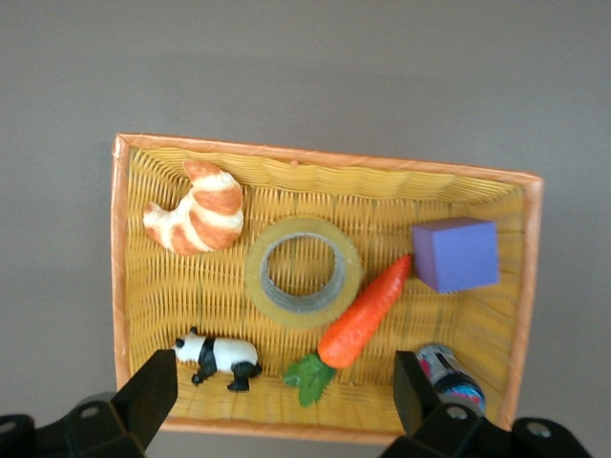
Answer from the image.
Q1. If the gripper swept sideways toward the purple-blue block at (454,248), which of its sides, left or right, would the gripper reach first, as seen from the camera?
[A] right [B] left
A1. B

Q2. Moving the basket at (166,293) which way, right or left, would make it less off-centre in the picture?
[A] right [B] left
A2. A

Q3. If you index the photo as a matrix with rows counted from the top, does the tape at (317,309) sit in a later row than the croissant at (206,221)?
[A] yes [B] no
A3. A

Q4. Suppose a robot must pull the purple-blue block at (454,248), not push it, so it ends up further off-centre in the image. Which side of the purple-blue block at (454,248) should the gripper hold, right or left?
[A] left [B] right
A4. B

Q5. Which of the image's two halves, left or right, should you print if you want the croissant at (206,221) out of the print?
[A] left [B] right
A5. B

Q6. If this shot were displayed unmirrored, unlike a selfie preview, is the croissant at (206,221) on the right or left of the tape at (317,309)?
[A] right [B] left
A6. B

